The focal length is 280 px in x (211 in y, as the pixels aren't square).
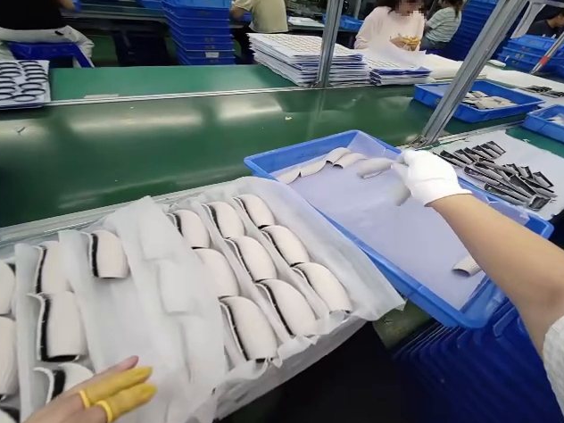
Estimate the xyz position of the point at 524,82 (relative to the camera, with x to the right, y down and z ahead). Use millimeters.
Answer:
(1516, -1069, 1427)

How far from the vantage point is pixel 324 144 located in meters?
0.698

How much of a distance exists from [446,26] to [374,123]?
250.6 centimetres

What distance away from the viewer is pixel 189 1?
1822mm

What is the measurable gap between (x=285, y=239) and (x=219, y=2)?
2357 mm

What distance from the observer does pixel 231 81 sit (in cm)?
148.0

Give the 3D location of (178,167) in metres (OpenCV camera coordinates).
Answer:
(-0.583, -0.348, 1.708)

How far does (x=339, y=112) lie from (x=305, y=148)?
2.961ft

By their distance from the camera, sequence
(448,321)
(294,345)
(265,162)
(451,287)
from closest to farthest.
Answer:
(294,345)
(448,321)
(451,287)
(265,162)

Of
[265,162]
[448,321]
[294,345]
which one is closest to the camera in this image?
[294,345]

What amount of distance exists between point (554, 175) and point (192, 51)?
2.581 meters

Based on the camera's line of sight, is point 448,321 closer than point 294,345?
No

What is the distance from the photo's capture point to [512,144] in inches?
33.68

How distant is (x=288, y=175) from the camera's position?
642 mm

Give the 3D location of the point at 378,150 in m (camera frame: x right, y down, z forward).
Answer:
(0.256, -0.212, 0.689)

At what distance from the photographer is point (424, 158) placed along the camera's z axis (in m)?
0.419

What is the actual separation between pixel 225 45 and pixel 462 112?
6.674 ft

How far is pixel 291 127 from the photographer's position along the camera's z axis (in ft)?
4.664

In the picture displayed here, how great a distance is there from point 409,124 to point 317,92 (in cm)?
91.5

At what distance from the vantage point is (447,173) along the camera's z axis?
0.409 metres

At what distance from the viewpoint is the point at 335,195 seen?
2.054 ft

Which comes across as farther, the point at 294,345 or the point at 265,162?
the point at 265,162

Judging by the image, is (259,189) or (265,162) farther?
(265,162)
